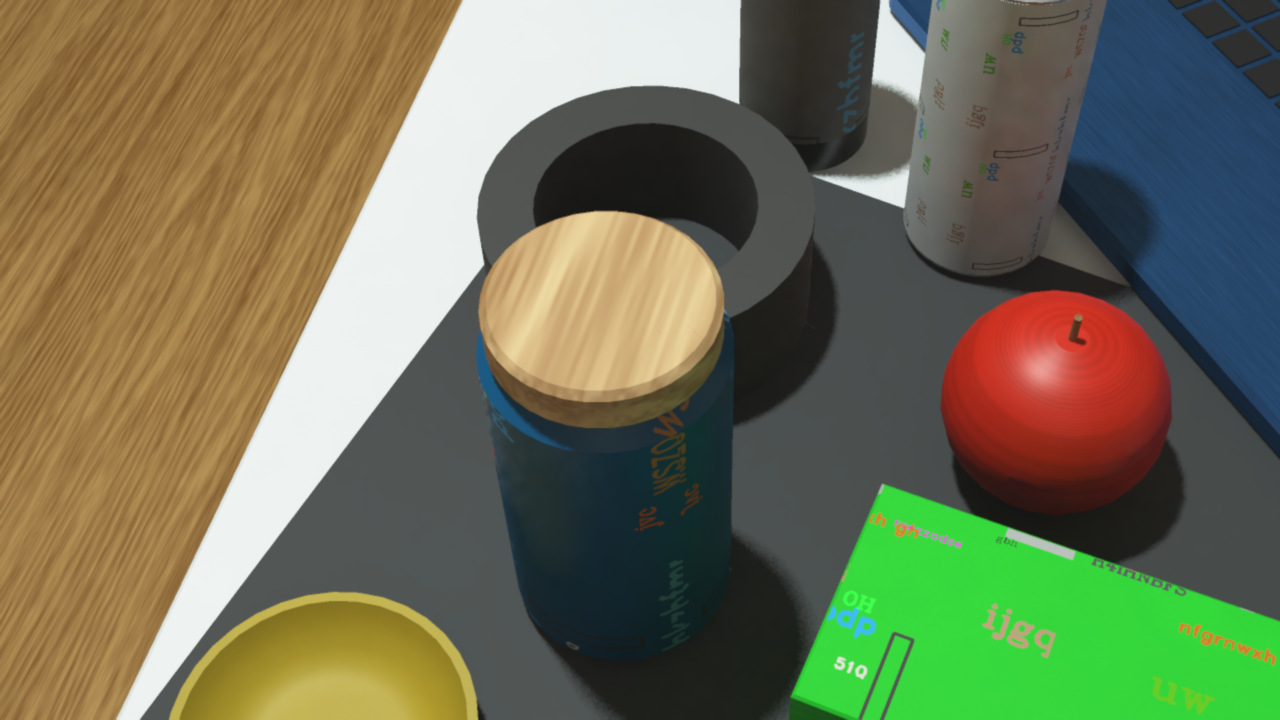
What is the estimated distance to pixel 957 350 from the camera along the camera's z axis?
51.8 centimetres

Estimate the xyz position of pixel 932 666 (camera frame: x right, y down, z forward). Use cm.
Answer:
(7.3, 7.7, 41.4)

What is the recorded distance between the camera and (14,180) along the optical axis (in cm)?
164.9

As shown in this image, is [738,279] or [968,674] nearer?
[968,674]

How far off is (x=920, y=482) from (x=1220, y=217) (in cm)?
15.5

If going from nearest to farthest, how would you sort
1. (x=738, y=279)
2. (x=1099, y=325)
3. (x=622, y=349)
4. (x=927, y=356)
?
(x=622, y=349) → (x=1099, y=325) → (x=738, y=279) → (x=927, y=356)

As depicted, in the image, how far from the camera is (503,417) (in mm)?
420

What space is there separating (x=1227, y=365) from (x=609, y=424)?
0.251 m

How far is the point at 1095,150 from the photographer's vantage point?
0.614 metres

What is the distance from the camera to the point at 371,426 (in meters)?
0.565

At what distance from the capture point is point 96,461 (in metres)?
1.440

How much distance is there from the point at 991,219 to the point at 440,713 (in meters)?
0.247

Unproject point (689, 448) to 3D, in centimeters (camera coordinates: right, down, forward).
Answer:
(1.3, 2.3, 42.4)

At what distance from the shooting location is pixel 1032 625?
1.377 feet

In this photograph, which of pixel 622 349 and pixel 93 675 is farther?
pixel 93 675

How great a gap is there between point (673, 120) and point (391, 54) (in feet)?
3.989

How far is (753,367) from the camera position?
556mm

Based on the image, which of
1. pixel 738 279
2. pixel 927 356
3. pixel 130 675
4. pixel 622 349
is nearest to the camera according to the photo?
pixel 622 349

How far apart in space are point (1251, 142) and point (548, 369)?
13.25 inches

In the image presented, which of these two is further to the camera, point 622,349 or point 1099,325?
point 1099,325

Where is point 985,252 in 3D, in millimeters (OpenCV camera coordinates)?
(121, -38, 579)

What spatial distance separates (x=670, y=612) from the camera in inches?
19.08

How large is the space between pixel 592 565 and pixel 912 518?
89 mm
